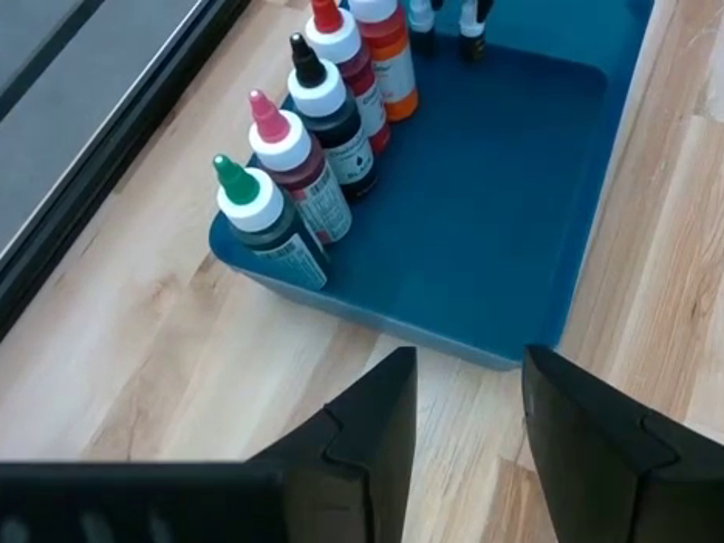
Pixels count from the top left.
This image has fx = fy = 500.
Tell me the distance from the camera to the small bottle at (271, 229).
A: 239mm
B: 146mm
A
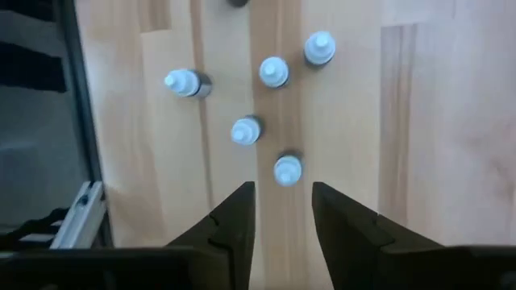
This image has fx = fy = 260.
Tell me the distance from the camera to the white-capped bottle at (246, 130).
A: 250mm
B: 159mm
B
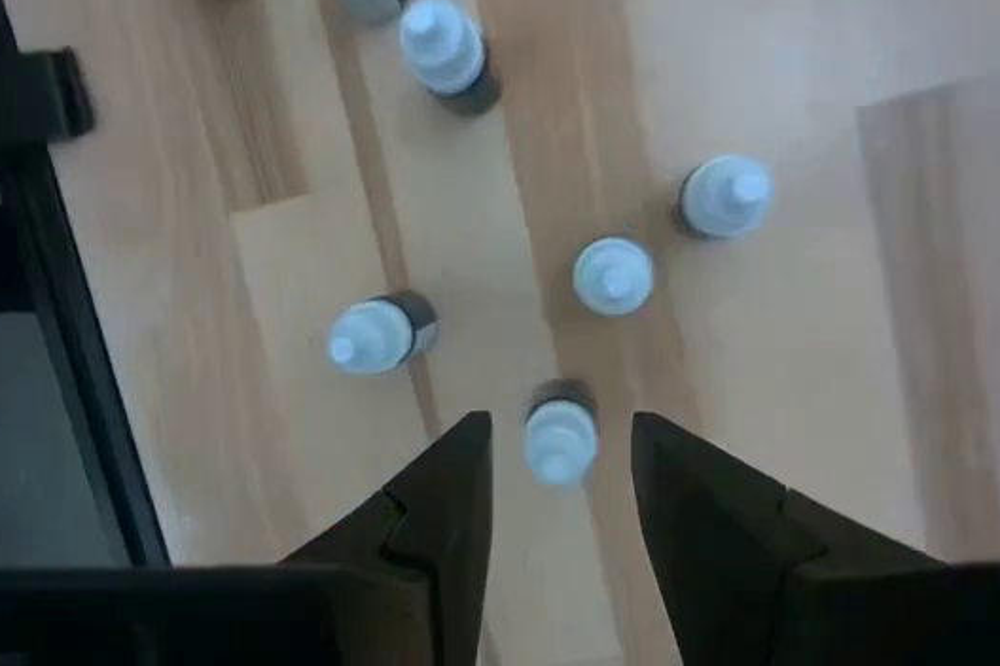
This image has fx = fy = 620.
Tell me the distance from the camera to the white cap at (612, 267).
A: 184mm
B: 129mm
B
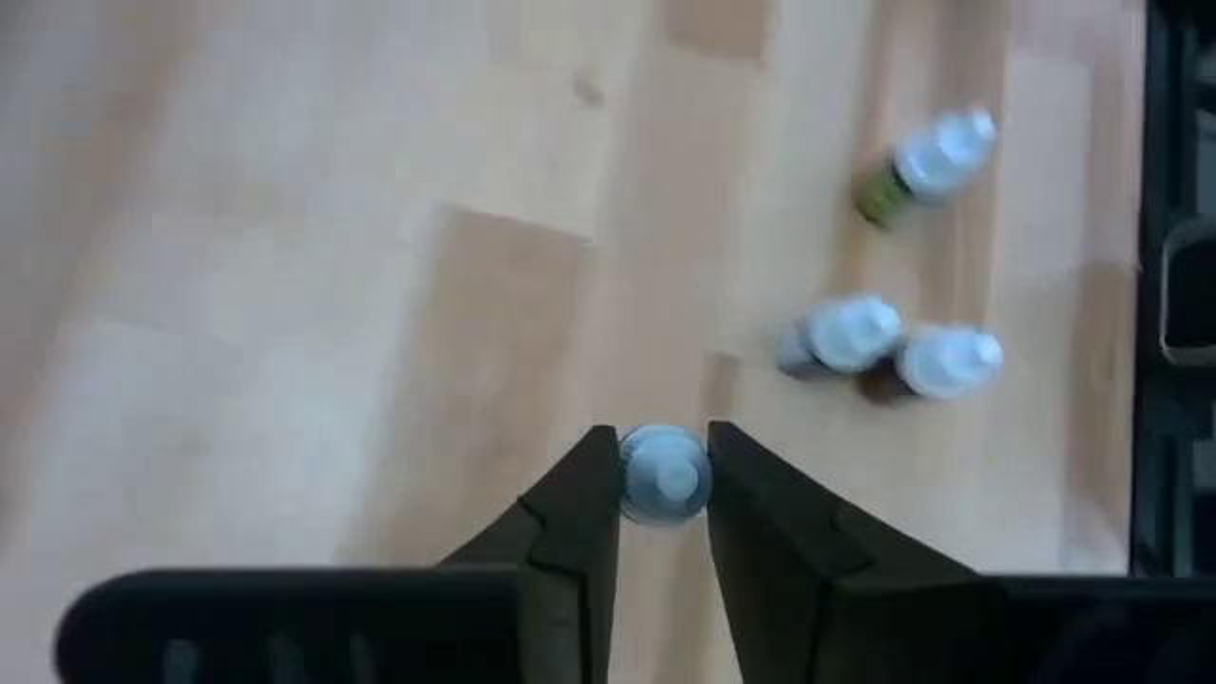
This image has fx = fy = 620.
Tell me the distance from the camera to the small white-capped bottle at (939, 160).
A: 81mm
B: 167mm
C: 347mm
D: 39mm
B
